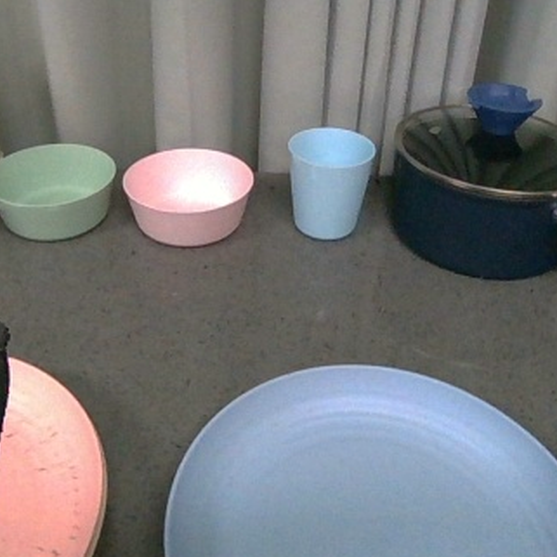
distance, fingertips to the light blue plate at (x=346, y=486) ... 334 millimetres
fingertip-to-pink plate at (x=45, y=509) lateral offset ... 111 millimetres to the left
the pink plate at (x=45, y=509) range from camera ... 375 millimetres
